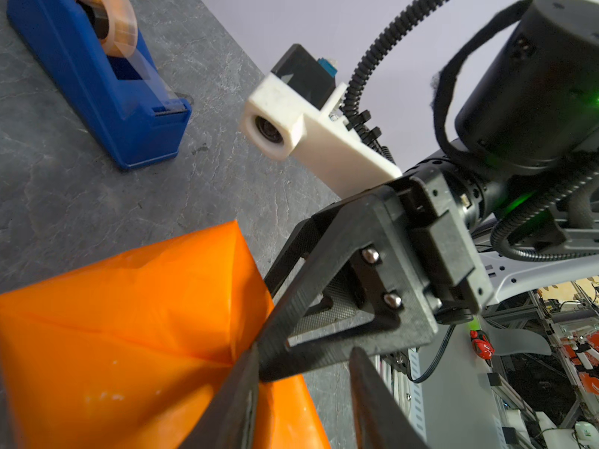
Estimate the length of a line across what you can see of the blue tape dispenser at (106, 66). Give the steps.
True size ≈ 8.1 cm
Edges: (65, 97), (144, 39)
Apparent size = √((144 - 65)² + (97 - 39)²) = 98 px
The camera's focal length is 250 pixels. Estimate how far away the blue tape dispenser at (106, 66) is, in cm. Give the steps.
Distance = focal length × true size / apparent size = 250 × 8.1 / 98 = 20.7 cm
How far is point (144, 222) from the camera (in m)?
0.223
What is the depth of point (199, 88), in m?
0.342
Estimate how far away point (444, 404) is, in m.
0.455
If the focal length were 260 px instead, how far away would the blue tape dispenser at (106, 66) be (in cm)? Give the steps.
Distance = focal length × true size / apparent size = 260 × 8.1 / 98 = 21.5 cm
